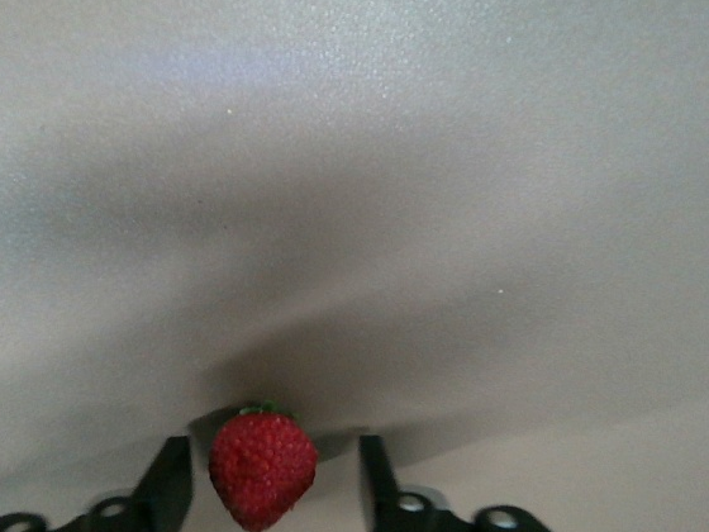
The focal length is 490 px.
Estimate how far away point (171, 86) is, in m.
0.124
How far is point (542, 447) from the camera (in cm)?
16.7
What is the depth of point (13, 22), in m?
0.118
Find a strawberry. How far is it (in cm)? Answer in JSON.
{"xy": [262, 459], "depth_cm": 14.0}
